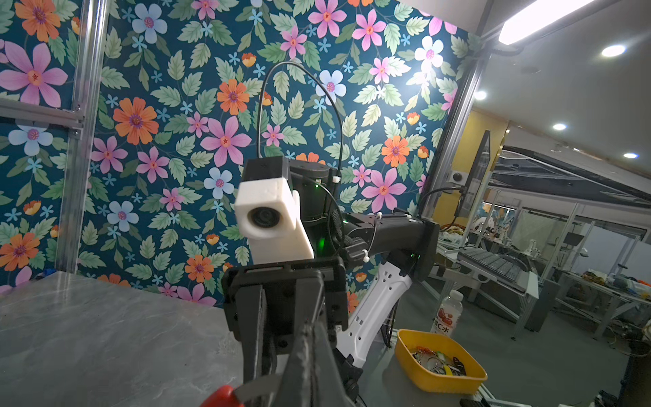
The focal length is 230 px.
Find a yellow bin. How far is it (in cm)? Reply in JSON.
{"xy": [430, 382], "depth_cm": 59.7}
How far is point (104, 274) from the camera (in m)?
0.702
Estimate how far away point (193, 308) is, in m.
0.652
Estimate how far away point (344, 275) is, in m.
0.200
